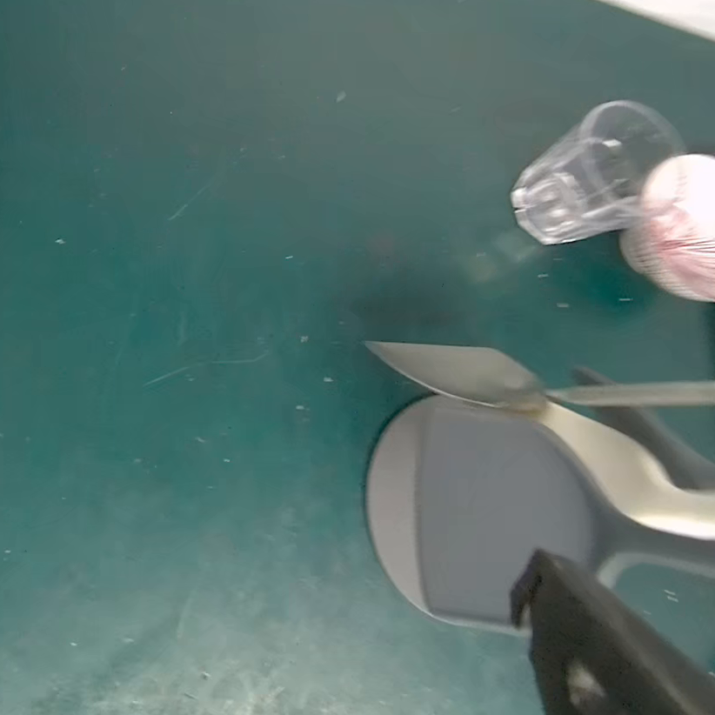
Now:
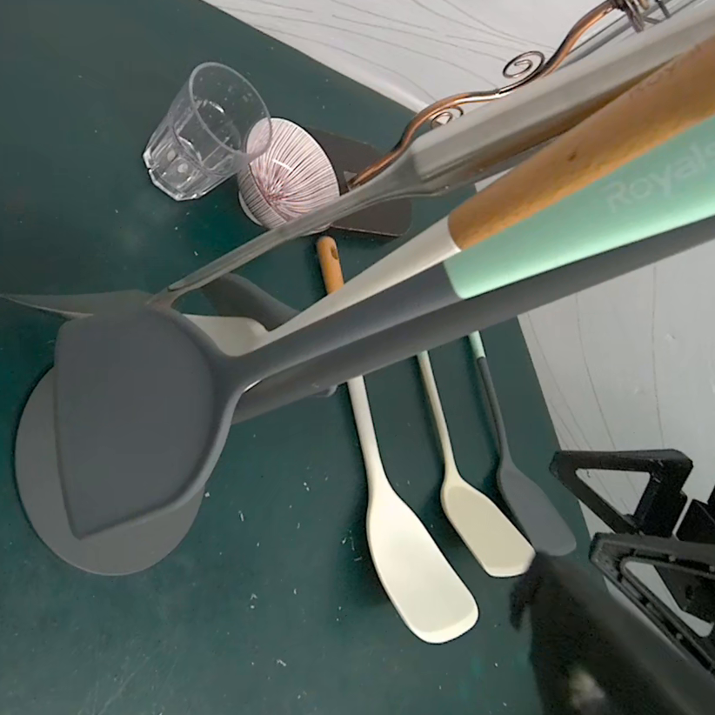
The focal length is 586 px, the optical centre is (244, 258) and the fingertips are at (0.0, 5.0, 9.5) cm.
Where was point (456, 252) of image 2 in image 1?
out of view
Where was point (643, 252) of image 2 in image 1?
out of view
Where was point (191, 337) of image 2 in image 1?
[572, 469]
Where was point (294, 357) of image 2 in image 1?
[713, 569]
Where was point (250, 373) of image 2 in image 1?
[645, 547]
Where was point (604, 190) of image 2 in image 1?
out of view
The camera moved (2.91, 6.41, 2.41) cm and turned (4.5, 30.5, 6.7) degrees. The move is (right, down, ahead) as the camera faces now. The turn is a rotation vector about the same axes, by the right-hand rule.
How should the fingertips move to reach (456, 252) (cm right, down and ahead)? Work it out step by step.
Same point in image 1: out of view, so can't triangulate
Estimated depth ~ 17.5 cm
Right of the camera = (x - centre x) * depth / focal length = (456 - 244) * 17.5 / 586 = 6.3 cm
Down from the camera = (y - centre y) * depth / focal length = (252 - 258) * 17.5 / 586 = -0.2 cm
Offset = (right, down, depth) - fingertips = (6.3, -0.2, 17.5) - (0.0, 5.0, 9.5) = (6.3, -5.2, 8.0) cm
If I closed now, would that point be between the fingertips? no
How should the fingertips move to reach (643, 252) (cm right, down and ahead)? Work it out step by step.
Same point in image 1: out of view, so can't triangulate
Estimated depth ~ 14.2 cm
Right of the camera = (x - centre x) * depth / focal length = (643 - 244) * 14.2 / 586 = 9.7 cm
Down from the camera = (y - centre y) * depth / focal length = (252 - 258) * 14.2 / 586 = -0.1 cm
Offset = (right, down, depth) - fingertips = (9.7, -0.1, 14.2) - (0.0, 5.0, 9.5) = (9.7, -5.1, 4.7) cm
If I closed now, would that point be between the fingertips? no
